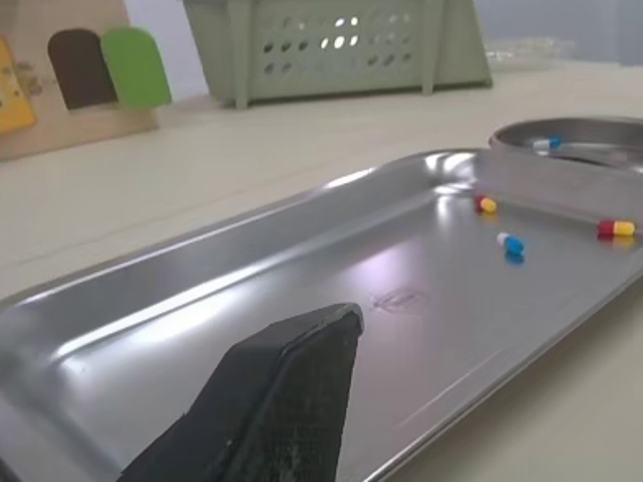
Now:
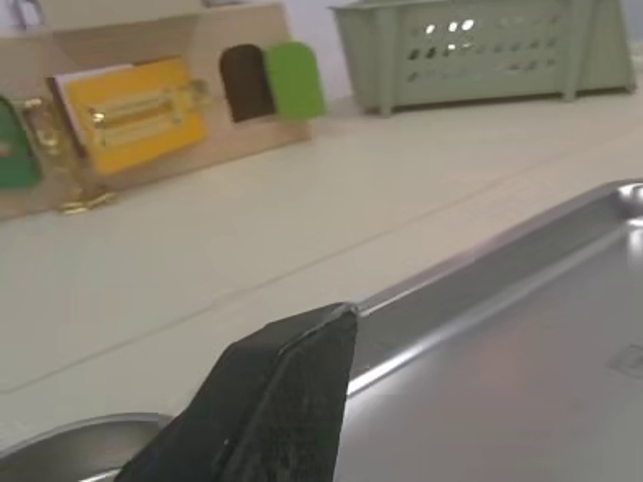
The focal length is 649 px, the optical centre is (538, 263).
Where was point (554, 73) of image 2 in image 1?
[412, 67]
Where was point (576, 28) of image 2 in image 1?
[429, 23]
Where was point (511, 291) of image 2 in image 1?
[307, 249]
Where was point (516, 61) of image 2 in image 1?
[372, 55]
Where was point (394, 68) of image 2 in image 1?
[249, 60]
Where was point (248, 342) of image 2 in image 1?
on the gripper
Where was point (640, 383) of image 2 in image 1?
[397, 317]
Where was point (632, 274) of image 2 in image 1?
[427, 232]
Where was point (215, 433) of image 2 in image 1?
on the gripper
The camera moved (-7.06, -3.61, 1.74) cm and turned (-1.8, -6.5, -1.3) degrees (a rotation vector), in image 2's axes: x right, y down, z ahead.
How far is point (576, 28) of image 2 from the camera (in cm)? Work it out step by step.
Same point in image 1: (429, 23)
Lens distortion: small
Without the rotation = (429, 23) rotated by (1.8, 6.5, 1.3) degrees = (508, 1)
Shift in x = 508 - 576 = -68 px
Pixels from centre = 508 - 538 = -30 px
Depth = (focal length × move right - pixels from centre × move ahead) / shift = (649 × (-7.06) - (-30) × 1.74) / (-68) = (-4581.94 - (-52.2)) / (-68) = -4529.74 / (-68) = 66.6 cm
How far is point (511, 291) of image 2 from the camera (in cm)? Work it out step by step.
Same point in image 1: (307, 249)
Lens distortion: small
Without the rotation = (307, 249) rotated by (1.8, 6.5, 1.3) degrees = (387, 225)
Shift in x = 387 - 511 = -124 px
Pixels from centre = 387 - 538 = -151 px
Depth = (focal length × move right - pixels from centre × move ahead) / shift = (649 × (-7.06) - (-151) × 1.74) / (-124) = (-4581.94 - (-262.74)) / (-124) = -4319.2 / (-124) = 34.8 cm
